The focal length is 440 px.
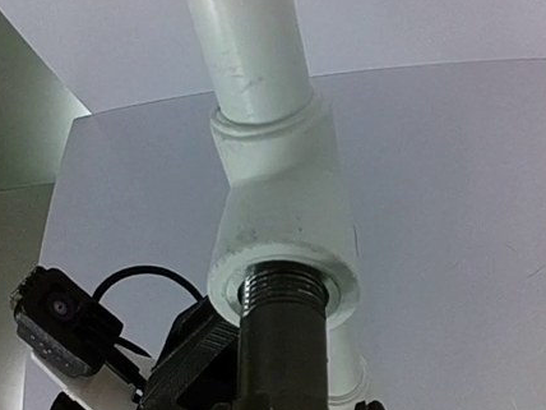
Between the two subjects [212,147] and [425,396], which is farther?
[212,147]

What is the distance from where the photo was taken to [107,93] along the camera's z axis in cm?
78.1

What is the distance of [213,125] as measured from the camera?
112mm

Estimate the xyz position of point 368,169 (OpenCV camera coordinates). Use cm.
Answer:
(13.7, -5.2, 62.4)

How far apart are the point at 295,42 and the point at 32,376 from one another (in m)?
0.736

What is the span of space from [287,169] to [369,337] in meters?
0.471

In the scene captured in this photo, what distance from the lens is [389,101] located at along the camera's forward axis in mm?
662

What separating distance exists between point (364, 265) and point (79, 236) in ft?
1.551

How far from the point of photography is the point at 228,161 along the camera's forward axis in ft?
0.367

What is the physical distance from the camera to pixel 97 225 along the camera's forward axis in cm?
70.4

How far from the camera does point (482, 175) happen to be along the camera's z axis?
0.572 metres

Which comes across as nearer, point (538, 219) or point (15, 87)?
point (538, 219)

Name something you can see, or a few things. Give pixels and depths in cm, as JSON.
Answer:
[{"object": "faucet", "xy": [281, 372], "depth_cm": 8.1}, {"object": "white tee", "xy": [285, 227], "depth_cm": 9.6}]

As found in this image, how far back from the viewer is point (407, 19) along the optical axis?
58.8cm

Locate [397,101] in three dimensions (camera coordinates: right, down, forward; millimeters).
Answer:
(195, -163, 659)

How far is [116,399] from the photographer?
0.622 feet

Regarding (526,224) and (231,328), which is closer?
(231,328)

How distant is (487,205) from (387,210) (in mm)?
143
